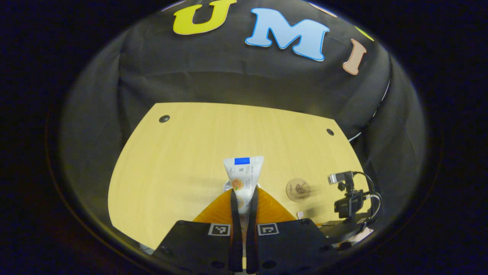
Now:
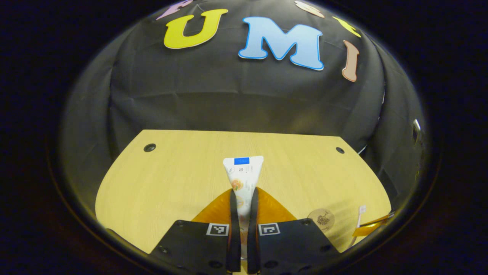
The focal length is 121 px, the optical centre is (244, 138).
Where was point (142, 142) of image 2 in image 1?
[157, 114]
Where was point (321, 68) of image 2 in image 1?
[321, 59]
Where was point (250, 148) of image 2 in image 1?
[250, 120]
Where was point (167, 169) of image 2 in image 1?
[183, 136]
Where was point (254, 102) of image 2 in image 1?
[257, 82]
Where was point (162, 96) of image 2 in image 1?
[174, 75]
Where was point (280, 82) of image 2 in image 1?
[281, 67]
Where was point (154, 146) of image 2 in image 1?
[168, 117]
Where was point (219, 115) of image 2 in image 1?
[225, 91]
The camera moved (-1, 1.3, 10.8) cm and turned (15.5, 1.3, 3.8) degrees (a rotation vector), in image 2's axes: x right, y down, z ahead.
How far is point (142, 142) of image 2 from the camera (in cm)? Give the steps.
Match in image 1: (157, 114)
Lens distortion: too large to triangulate
Estimated depth ≈ 39.0 cm
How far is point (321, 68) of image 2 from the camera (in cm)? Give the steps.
Match in image 1: (321, 59)
Lens distortion: too large to triangulate
Estimated depth ≈ 40.2 cm
